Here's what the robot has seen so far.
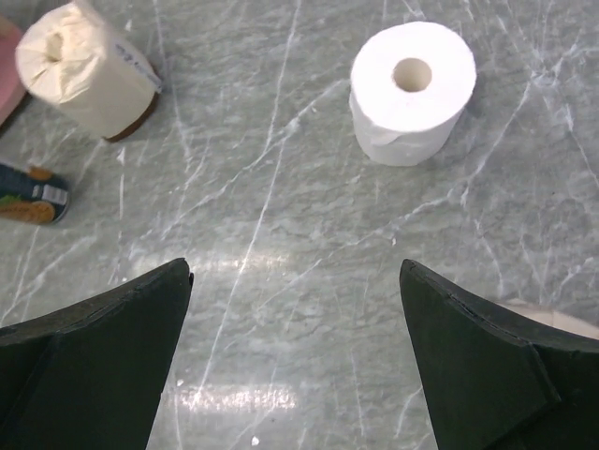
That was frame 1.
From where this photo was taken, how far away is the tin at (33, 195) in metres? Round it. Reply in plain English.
The distance from the camera to the tin at (33, 195) is 0.43 m.

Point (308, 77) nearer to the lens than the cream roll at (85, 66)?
no

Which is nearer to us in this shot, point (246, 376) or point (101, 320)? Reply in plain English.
Comparing point (246, 376) with point (101, 320), the nearer to the camera is point (101, 320).

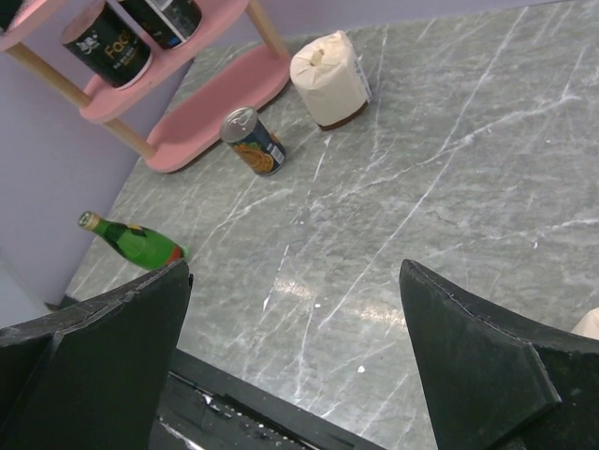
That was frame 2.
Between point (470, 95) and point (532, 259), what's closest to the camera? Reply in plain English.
Looking at point (470, 95) and point (532, 259), the camera sits closer to point (532, 259).

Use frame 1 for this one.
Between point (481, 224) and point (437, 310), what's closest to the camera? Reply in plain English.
Of point (481, 224) and point (437, 310), the shallower in depth is point (437, 310).

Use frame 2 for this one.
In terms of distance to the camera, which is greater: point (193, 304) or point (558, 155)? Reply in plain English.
Between point (193, 304) and point (558, 155), the object deeper in the scene is point (193, 304).

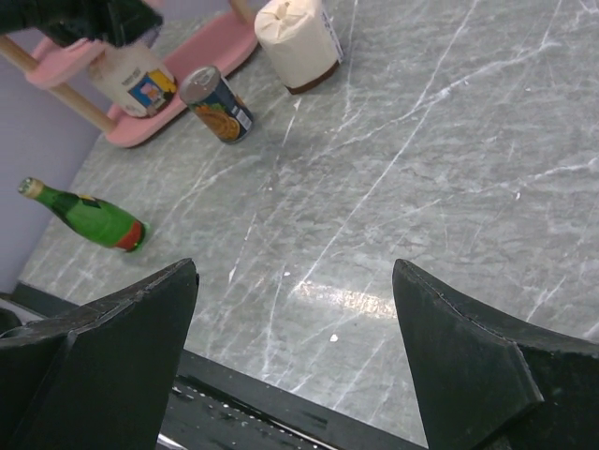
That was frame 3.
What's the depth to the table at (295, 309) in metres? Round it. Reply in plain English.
The range from the camera to the table at (295, 309) is 0.46 m.

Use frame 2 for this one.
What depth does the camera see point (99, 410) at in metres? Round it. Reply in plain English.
Along the camera's viewing axis, point (99, 410) is 0.09 m out.

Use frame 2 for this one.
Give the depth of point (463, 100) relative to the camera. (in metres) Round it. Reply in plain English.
The depth of point (463, 100) is 0.58 m.

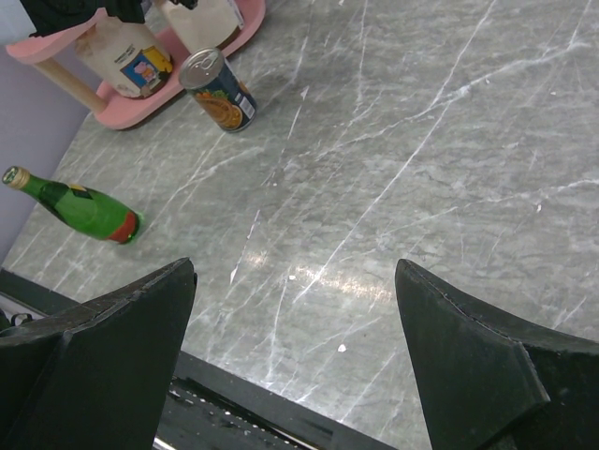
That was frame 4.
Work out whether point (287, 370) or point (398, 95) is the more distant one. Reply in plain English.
Comparing how far point (287, 370) and point (398, 95) are from the camera, the farther is point (398, 95).

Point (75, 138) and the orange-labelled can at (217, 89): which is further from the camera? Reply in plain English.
Between point (75, 138) and the orange-labelled can at (217, 89), the one lying at greater depth is point (75, 138).

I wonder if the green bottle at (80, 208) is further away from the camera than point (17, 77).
no

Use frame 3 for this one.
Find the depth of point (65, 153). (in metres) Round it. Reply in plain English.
The distance between the camera and point (65, 153) comes out to 0.80 m.

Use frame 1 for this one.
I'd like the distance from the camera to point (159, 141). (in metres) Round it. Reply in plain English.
The z-distance from the camera to point (159, 141) is 0.48 m.

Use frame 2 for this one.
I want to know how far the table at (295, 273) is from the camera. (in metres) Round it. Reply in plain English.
The distance between the camera and the table at (295, 273) comes out to 0.57 m.

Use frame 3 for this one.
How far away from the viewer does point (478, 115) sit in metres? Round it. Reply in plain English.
Looking through the camera, point (478, 115) is about 0.47 m away.

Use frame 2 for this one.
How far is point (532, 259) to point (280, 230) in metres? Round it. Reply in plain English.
A string stretched from point (532, 259) to point (280, 230) would measure 0.36 m.

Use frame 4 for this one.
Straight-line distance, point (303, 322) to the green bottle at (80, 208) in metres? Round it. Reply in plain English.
Point (303, 322) and the green bottle at (80, 208) are 0.35 m apart.

